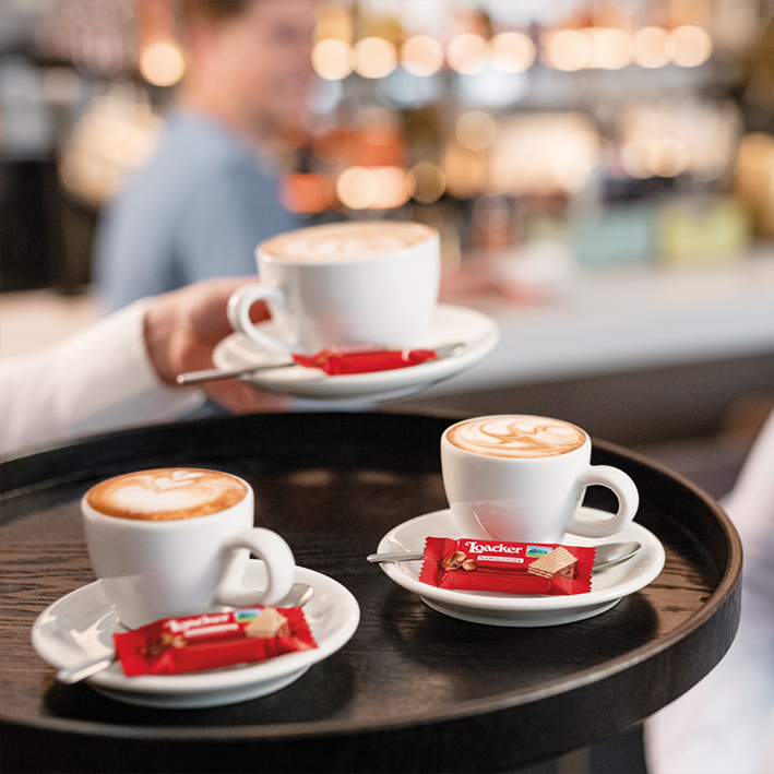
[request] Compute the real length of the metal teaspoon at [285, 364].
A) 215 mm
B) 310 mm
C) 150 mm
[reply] C) 150 mm
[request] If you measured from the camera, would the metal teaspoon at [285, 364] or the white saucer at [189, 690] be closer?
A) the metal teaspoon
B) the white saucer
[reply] B) the white saucer
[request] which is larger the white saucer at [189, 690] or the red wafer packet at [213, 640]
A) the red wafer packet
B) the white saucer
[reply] B) the white saucer
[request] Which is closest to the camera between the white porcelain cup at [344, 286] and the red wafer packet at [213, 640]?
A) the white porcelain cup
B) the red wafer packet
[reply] B) the red wafer packet
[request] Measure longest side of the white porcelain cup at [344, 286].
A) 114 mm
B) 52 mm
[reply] A) 114 mm
